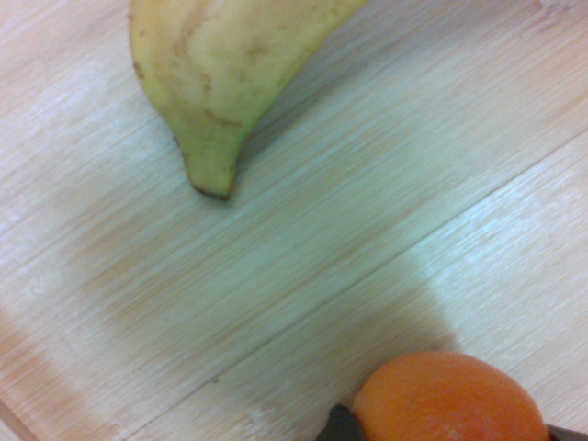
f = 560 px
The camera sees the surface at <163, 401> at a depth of 0.154 m.
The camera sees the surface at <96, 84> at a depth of 0.139 m.
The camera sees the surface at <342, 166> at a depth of 0.151 m.
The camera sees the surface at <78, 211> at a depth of 0.144 m.
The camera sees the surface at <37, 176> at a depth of 0.140 m.
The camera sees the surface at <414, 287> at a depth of 0.161 m.
